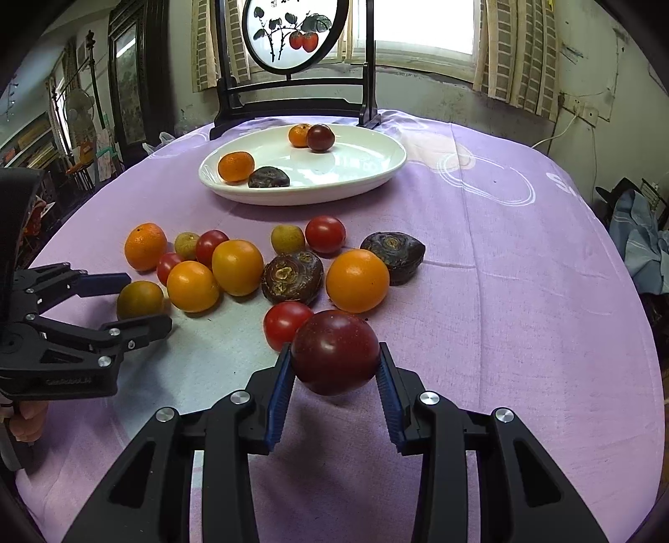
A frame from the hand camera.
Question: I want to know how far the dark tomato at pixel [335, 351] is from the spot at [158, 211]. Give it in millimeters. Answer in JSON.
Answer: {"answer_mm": 302}

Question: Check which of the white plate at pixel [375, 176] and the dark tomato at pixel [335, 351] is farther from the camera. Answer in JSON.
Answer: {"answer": "white plate"}

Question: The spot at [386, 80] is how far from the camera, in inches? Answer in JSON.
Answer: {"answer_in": 31.0}

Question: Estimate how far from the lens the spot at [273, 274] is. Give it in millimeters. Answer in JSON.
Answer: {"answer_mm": 161}

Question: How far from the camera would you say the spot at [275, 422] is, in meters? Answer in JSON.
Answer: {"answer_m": 0.071}

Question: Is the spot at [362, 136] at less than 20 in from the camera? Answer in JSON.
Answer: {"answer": true}

